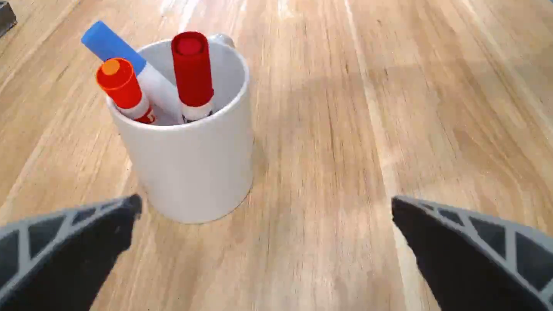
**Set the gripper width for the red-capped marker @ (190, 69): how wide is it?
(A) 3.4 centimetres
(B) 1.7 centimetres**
B

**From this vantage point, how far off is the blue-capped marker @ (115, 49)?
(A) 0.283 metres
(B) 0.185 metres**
B

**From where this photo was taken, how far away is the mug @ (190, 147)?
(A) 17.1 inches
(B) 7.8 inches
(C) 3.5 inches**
B

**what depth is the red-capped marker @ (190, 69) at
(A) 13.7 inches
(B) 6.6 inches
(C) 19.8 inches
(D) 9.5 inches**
B

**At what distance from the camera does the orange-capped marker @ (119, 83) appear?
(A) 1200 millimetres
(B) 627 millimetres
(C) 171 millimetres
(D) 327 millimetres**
C

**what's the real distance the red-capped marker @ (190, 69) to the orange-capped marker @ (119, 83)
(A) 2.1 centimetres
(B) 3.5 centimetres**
B

